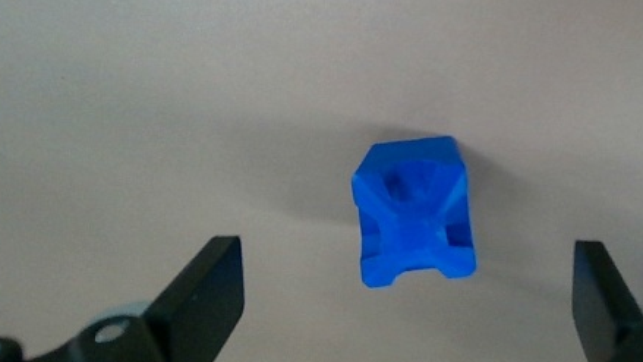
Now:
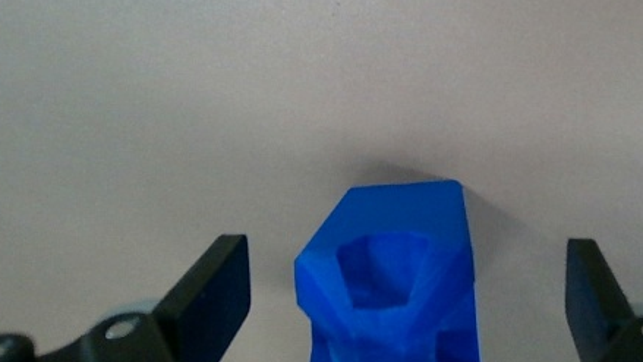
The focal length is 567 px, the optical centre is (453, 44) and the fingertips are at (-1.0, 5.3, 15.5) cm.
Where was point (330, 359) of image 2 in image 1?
[378, 233]
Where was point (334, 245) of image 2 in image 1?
[374, 169]
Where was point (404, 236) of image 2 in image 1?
[420, 163]
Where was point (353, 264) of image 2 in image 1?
[388, 178]
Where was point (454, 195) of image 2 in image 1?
[451, 143]
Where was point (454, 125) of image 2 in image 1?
[449, 96]
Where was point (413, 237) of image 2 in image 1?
[426, 163]
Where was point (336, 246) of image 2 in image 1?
[375, 169]
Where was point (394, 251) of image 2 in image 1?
[414, 171]
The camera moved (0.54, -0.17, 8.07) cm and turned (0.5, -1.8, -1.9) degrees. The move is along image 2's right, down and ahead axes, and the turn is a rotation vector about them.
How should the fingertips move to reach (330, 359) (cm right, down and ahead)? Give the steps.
In image 1: (378, 233)
Lens distortion: small
Corrected for the turn = (378, 233) rotated by (-0.5, 1.8, 1.9) degrees = (390, 235)
Parallax in y = 235 − 359 = -124 px
Pixels from centre = 235 − 44 = 191 px
Depth = (focal length × move down − pixels from centre × move ahead) / parallax = (567 × (-0.17) − 191 × 8.07) / (-124) = (-96.39 − 1541.37) / (-124) = -1637.76 / (-124) = 13.2 cm
Right of the camera = (x − centre x) × depth / focal length = (330 − 453) × 13.2 / 567 = -2.9 cm
Down from the camera = (y − centre y) × depth / focal length = (359 − 44) × 13.2 / 567 = 7.3 cm
From the fingertips = (right, down, depth) − fingertips = (-2.9, 7.3, 13.2) − (-1.0, 5.3, 15.5) = (-1.9, 2.0, -2.3) cm
Is that point where the fingertips would close? maybe
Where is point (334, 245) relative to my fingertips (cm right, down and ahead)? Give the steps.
In image 1: (374, 169)
Lens distortion: small
Corrected for the turn = (374, 169) rotated by (-0.5, 1.8, 1.9) degrees = (388, 171)
Parallax in y = 171 − 245 = -74 px
Pixels from centre = 171 − 44 = 127 px
Depth = (focal length × move down − pixels from centre × move ahead) / parallax = (567 × (-0.17) − 127 × 8.07) / (-74) = (-96.39 − 1024.89) / (-74) = -1121.28 / (-74) = 15.2 cm
Right of the camera = (x − centre x) × depth / focal length = (334 − 453) × 15.2 / 567 = -3.2 cm
Down from the camera = (y − centre y) × depth / focal length = (245 − 44) × 15.2 / 567 = 5.4 cm
From the fingertips = (right, down, depth) − fingertips = (-3.2, 5.4, 15.2) − (-1.0, 5.3, 15.5) = (-2.2, 0.1, -0.3) cm
Is that point where the fingertips would close? maybe
